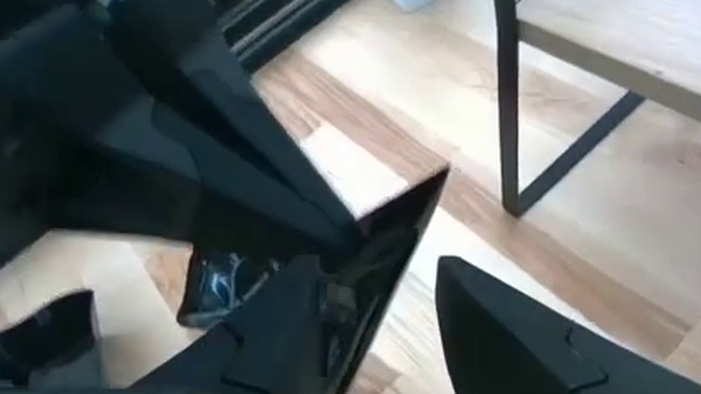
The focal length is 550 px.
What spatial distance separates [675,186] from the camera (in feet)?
1.05

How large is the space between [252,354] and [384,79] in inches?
15.28

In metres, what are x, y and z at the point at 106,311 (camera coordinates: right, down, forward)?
(-0.172, 0.080, 0.377)

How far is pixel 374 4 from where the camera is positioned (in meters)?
0.49

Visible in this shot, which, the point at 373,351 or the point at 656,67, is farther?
the point at 373,351

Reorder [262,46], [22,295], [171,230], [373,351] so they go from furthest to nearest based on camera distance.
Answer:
1. [262,46]
2. [22,295]
3. [373,351]
4. [171,230]

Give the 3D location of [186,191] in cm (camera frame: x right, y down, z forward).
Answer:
(-3.4, -0.1, 11.0)

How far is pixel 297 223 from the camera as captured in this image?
0.376ft

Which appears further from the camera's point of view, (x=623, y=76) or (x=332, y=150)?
(x=332, y=150)

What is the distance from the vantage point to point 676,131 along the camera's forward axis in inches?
13.37

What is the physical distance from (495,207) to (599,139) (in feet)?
0.26

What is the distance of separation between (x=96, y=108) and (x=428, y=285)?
25.3cm

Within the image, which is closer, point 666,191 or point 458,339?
point 458,339

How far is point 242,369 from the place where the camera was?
62 millimetres

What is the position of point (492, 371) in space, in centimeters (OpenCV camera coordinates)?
(2.0, 2.5, 8.0)

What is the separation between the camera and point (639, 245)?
305 millimetres

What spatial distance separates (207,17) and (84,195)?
5.0cm

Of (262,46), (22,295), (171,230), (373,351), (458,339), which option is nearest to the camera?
(458,339)

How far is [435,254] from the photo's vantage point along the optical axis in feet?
1.10

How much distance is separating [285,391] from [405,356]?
0.25 metres

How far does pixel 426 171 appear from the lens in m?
0.37

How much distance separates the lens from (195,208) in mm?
114

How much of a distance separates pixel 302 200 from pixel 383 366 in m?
0.21
